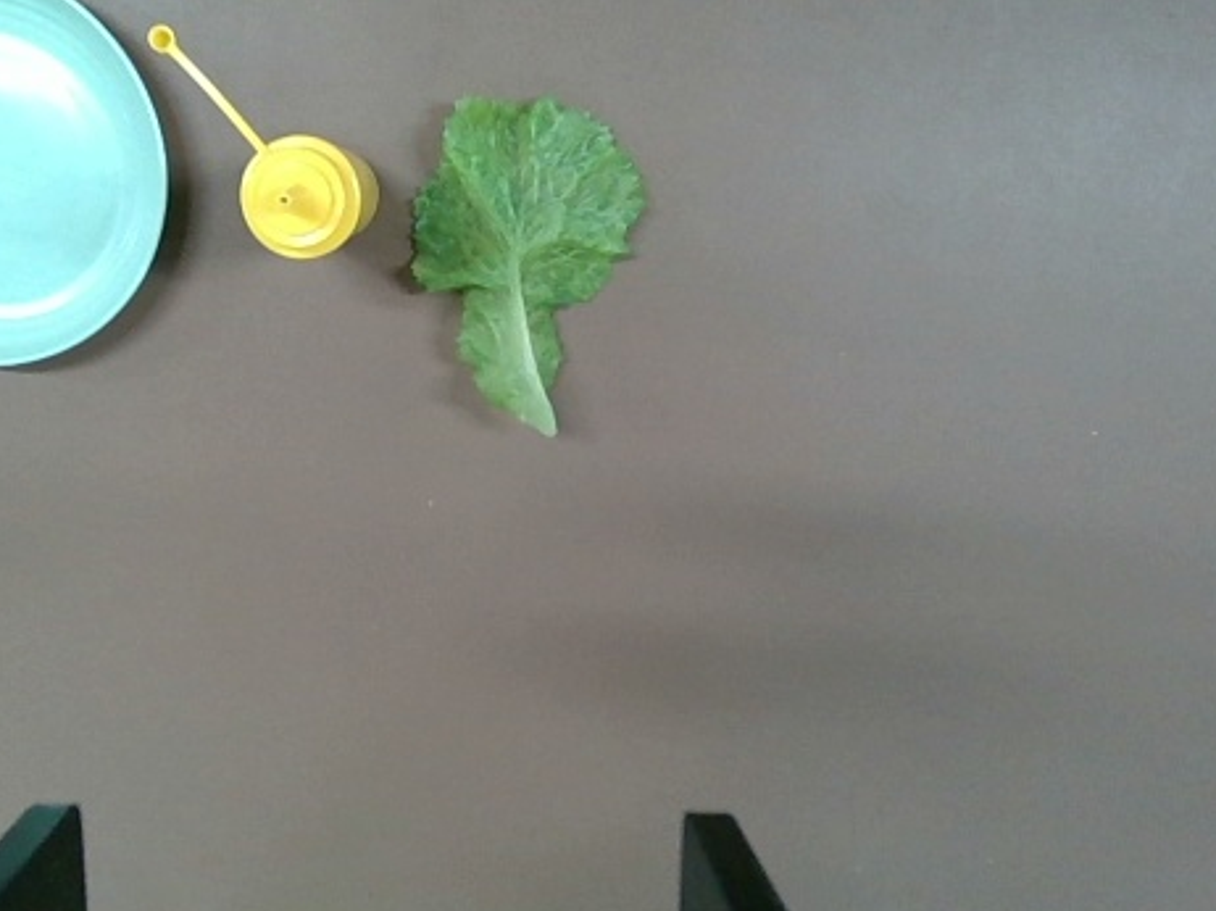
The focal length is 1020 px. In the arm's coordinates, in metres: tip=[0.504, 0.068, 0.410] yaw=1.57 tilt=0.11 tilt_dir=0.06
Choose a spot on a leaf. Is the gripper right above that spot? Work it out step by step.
Leaf: pixel (525, 211)
Going straight down, the gripper lands at: (427, 406)
Error right in the image: about 0.052 m
Error up in the image: about 0.104 m
Image right, in the arm's axes = (cos(yaw), sin(yaw)) = (cos(1.57), sin(1.57)) = (0.001, 1.000)
Image up, in the arm's axes = (-sin(yaw), cos(yaw)) = (-1.000, 0.001)
Move = error right * image right + error up * image up = 0.052 * (0.001, 1.000) + 0.104 * (-1.000, 0.001) = (-0.104, 0.052) m
New position = tip + move = (0.504, 0.068) + (-0.104, 0.052) = (0.400, 0.120) m
Distance to move = sqrt((-0.104)^2 + 0.052^2) = 0.116 m
Lined up (within 0.02 m)? 0.116 >= 0.02, so no
